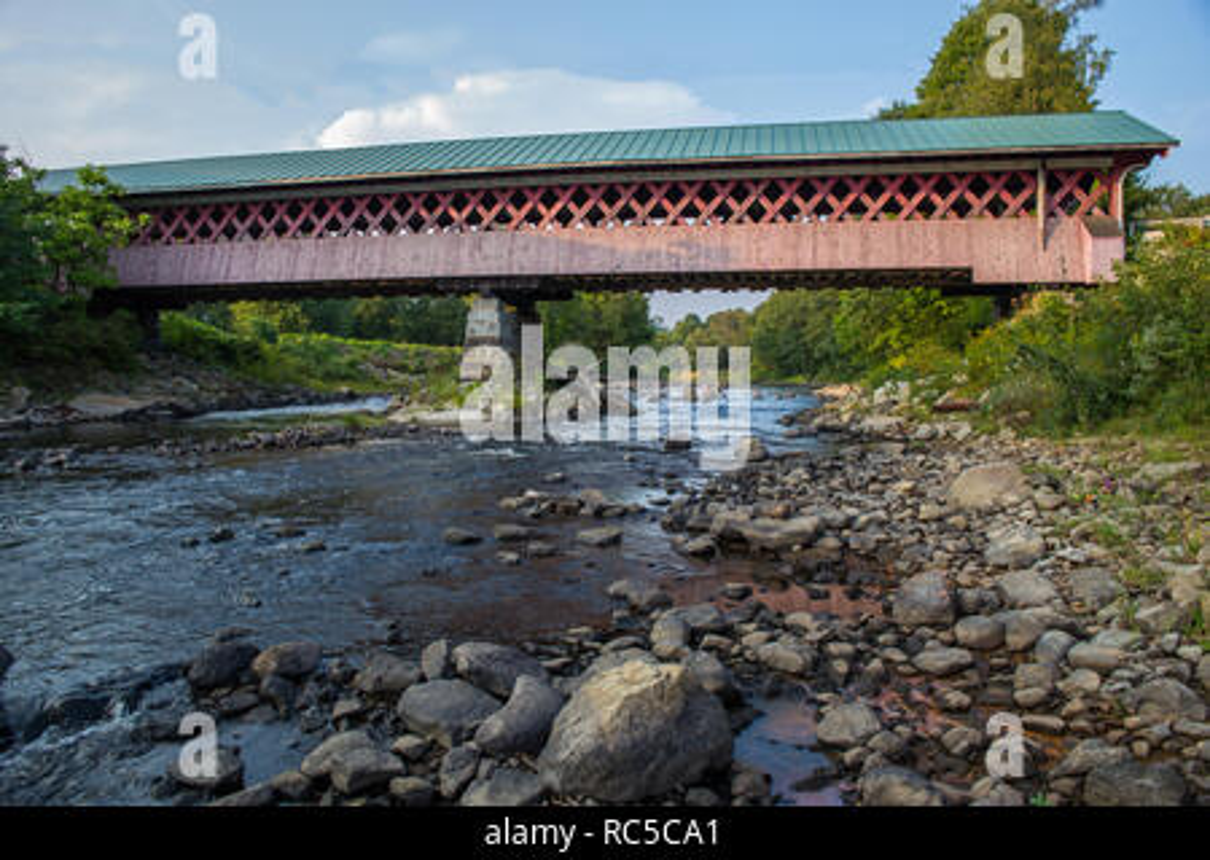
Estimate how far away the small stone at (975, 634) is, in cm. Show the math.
Edges: (953, 632), (1004, 632)
Physical span: about 29.6 cm
Span in the image = 1004 - 953 = 51 px
Focal length: about 640 px
Distance from the camera = focal length * physical span / span in the image = 640 * 29.6 / 51 = 371.5 cm
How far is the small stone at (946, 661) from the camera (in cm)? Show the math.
Edges: (911, 661), (973, 661)
Physical span: about 33.5 cm
Span in the image = 973 - 911 = 62 px
Distance from the camera = focal length * physical span / span in the image = 640 * 33.5 / 62 = 345.8 cm
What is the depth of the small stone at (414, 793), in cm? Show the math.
Edges: (388, 790), (435, 791)
Physical span: about 17.9 cm
Span in the image = sqrt((435 - 388)^2 + (791 - 790)^2) = 47 px
Distance from the camera = focal length * physical span / span in the image = 640 * 17.9 / 47 = 243.7 cm
